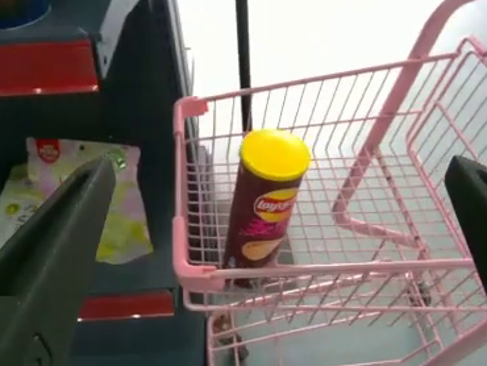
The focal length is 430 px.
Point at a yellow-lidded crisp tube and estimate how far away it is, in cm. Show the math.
Pixel: (274, 150)
Endpoints: (233, 195), (292, 205)
Size in the image = √((292 - 233)² + (205 - 195)²) = 60 px
True size ≈ 6.2 cm
Depth = focal length × true size / size in the image = 430 × 6.2 / 60 = 44.4 cm
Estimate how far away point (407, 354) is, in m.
1.110
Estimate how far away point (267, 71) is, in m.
2.186
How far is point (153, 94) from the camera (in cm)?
75.3
